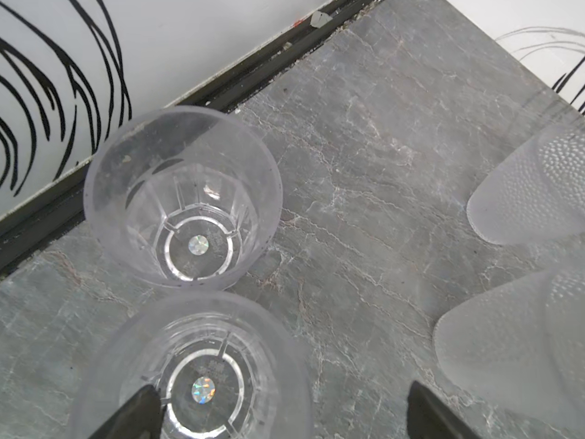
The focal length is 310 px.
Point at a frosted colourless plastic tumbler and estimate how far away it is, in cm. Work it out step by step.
Location: (551, 192)
Edges: (529, 140), (555, 237)
Size in the image = sqrt((555 - 529)**2 + (237 - 140)**2) = 100 px
Actual size ~ 6.7 cm
Depth = focal length * actual size / size in the image = 310 * 6.7 / 100 = 20.8 cm
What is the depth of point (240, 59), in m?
0.345
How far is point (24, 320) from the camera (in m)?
0.183
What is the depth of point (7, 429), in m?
0.165
